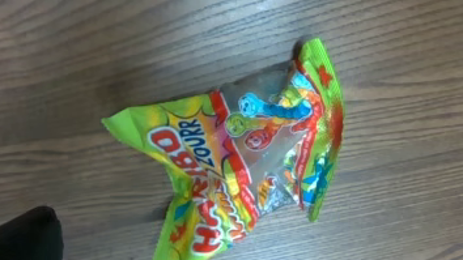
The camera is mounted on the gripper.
How far does the camera sit from the colourful snack bag at x=243, y=140? Answer in cm. No need to be exact. Say it as you would aloud.
Answer:
Twenty-nine centimetres
Operator check: the colourful snack bag at x=243, y=140 left or right of TCP?
Answer:
Left
